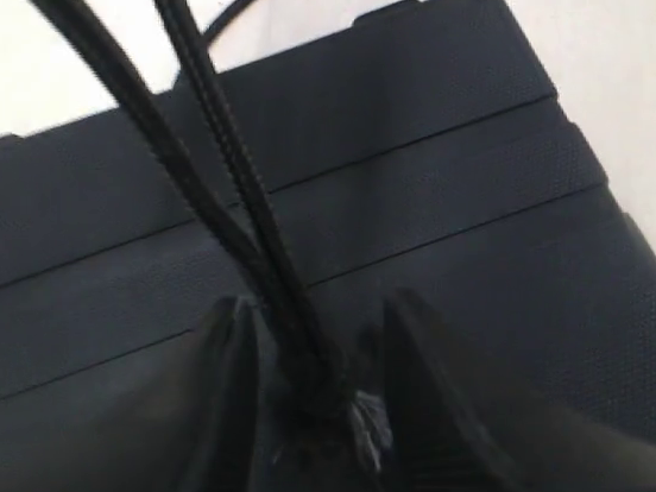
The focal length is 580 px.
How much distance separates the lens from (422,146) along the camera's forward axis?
0.698 feet

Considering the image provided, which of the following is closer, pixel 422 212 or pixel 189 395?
pixel 189 395

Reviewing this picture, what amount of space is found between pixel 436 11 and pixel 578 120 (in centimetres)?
9.4

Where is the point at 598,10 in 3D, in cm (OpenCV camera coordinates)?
(13.5, -11.8, 29.2)

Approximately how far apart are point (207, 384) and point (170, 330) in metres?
0.113

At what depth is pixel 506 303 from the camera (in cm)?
19.6

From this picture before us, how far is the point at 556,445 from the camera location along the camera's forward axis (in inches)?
2.52

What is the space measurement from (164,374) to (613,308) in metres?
0.159

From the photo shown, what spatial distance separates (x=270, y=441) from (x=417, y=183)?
0.099m

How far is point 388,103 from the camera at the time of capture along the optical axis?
0.218 m

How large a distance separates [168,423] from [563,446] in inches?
1.75

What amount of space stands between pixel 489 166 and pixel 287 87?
82mm

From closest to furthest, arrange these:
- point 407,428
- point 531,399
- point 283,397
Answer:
1. point 531,399
2. point 407,428
3. point 283,397

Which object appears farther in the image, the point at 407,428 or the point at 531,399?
the point at 407,428

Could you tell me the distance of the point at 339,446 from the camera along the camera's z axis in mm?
180

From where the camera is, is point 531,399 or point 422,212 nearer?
point 531,399

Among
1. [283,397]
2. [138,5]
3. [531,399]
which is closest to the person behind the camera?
[531,399]

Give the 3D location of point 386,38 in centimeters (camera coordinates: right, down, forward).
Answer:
(2.3, -8.2, 22.6)

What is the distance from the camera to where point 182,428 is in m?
0.073

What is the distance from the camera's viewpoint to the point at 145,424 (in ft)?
0.235

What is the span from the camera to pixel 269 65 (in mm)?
227

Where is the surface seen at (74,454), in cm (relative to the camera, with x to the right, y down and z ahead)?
(-2.7, 2.2, 6.4)

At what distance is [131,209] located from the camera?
21.1 cm
